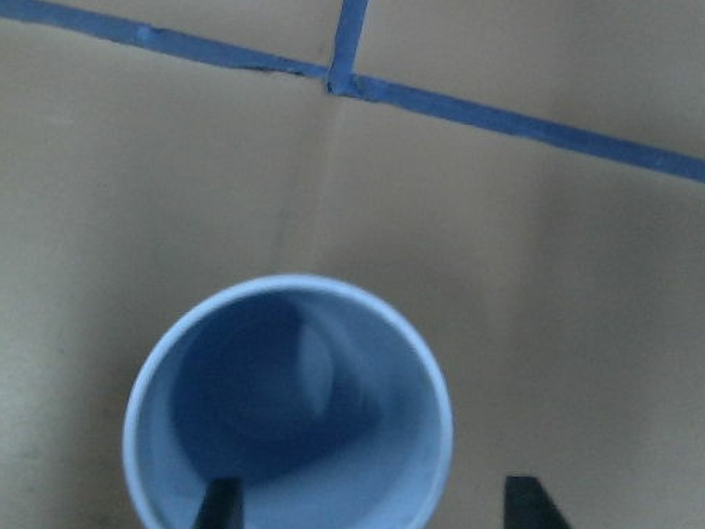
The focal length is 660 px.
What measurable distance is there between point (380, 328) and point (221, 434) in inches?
3.84

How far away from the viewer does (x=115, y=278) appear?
0.823ft

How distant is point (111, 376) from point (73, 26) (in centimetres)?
13.6

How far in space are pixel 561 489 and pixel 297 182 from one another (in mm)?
167

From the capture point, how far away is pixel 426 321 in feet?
0.878

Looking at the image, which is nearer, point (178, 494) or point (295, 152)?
point (178, 494)

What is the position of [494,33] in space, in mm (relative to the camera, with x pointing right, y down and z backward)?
(59, -96, -274)

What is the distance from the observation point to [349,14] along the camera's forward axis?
0.265 metres

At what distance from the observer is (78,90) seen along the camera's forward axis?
0.250m

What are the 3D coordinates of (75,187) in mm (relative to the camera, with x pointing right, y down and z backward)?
(-107, -30, -249)

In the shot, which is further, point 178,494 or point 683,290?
point 683,290

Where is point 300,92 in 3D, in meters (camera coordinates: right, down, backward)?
(-0.021, -0.069, -0.262)

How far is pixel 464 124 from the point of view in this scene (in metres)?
0.271

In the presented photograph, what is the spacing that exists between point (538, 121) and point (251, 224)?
0.126m

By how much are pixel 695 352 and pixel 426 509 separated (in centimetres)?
17.7

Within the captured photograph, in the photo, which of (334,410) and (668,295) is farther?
(668,295)

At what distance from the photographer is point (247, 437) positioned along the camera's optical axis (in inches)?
9.88

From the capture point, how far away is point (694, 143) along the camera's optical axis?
0.285 m

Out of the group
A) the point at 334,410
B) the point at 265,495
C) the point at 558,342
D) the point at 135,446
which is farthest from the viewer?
the point at 558,342

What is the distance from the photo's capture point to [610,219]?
27.9cm

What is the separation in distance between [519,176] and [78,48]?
183 millimetres

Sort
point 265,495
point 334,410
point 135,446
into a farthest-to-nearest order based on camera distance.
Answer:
point 334,410 > point 265,495 > point 135,446

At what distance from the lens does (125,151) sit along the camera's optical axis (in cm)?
25.2
